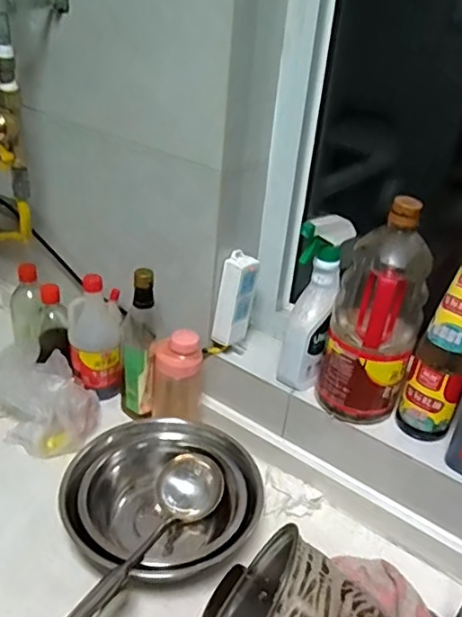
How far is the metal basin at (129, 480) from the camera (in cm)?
72.3
